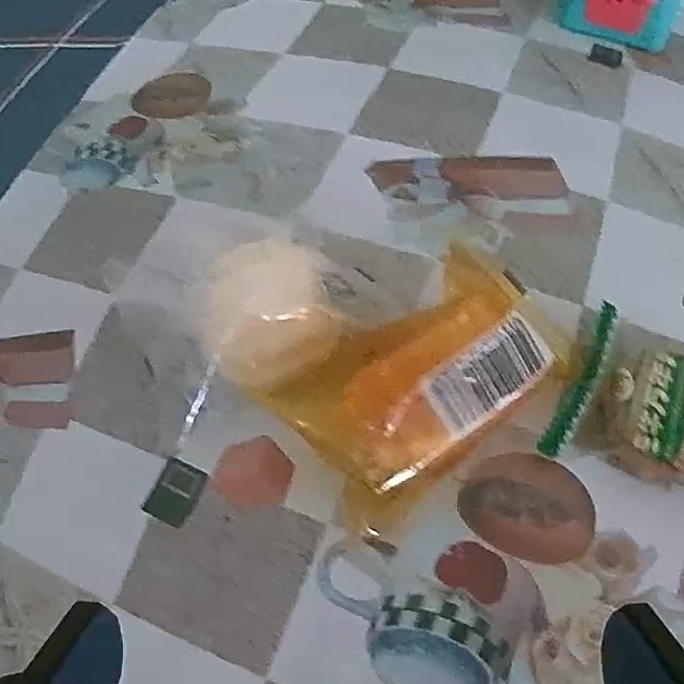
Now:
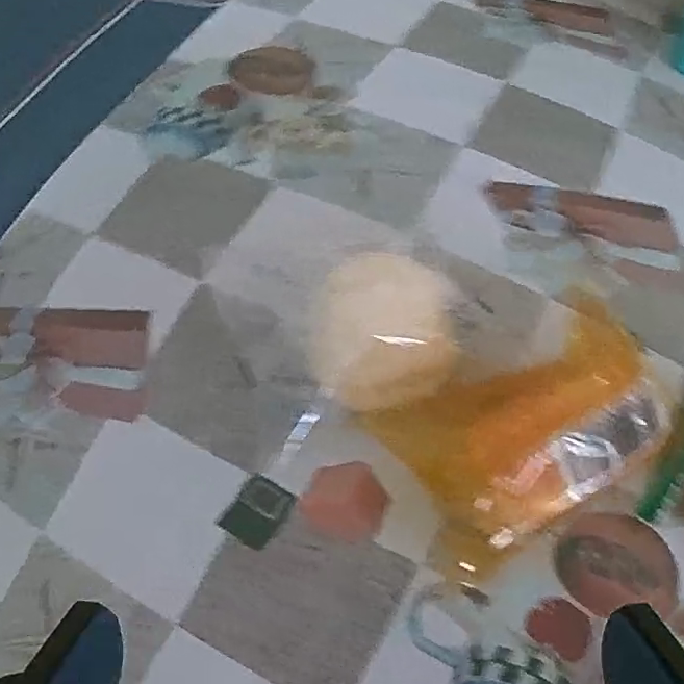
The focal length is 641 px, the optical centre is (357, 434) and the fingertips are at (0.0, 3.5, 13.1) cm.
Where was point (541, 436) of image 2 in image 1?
[411, 382]
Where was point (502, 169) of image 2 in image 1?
[386, 148]
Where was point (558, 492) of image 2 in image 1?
[438, 434]
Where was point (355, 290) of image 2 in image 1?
[232, 276]
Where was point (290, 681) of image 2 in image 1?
[219, 646]
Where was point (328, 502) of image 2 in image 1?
[238, 476]
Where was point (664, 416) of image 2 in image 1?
[548, 351]
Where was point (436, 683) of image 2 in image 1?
[354, 636]
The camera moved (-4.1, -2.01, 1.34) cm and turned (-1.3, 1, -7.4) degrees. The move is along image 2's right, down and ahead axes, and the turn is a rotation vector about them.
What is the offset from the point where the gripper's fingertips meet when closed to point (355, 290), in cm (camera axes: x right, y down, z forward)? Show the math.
Match in image 1: (232, 276)
Lens distortion: small
With the camera's turn undone = (232, 276) rotated by (1.3, -1, 7.4) degrees = (242, 244)
Shift in x = 242 − 355 = -113 px
Pixels from centre = 242 − 357 = -115 px
Depth = (focal length × move right − pixels from centre × move ahead) ÷ shift = (641 × (-4.1) − (-115) × 1.34) ÷ (-113) = (-2628.1 − (-154.1)) ÷ (-113) = -2474 ÷ (-113) = 21.9 cm
Right of the camera = (x − centre x) × depth ÷ focal length = (355 − 357) × 21.9 ÷ 641 = -0.1 cm
Down from the camera = (y − centre y) × depth ÷ focal length = (290 − 434) × 21.9 ÷ 641 = -4.9 cm
Offset = (right, down, depth) − fingertips = (-0.1, -4.9, 21.9) − (0.0, 3.5, 13.1) = (-0.1, -8.4, 8.8) cm
If I closed now, would that point be between the fingertips? no
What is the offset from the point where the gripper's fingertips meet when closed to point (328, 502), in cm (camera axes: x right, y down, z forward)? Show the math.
Match in image 1: (238, 476)
Lens distortion: small
With the camera's turn undone = (238, 476) rotated by (1.3, -1, 7.4) degrees = (223, 445)
Shift in x = 223 − 328 = -105 px
Pixels from centre = 223 − 357 = -134 px
Depth = (focal length × move right − pixels from centre × move ahead) ÷ shift = (641 × (-4.1) − (-134) × 1.34) ÷ (-105) = (-2628.1 − (-179.56)) ÷ (-105) = -2448.54 ÷ (-105) = 23.3 cm
Right of the camera = (x − centre x) × depth ÷ focal length = (328 − 357) × 23.3 ÷ 641 = -1.1 cm
Down from the camera = (y − centre y) × depth ÷ focal length = (502 − 434) × 23.3 ÷ 641 = 2.5 cm
Offset = (right, down, depth) − fingertips = (-1.1, 2.5, 23.3) − (0.0, 3.5, 13.1) = (-1.1, -1.0, 10.2) cm
If I closed now, would that point be between the fingertips? no
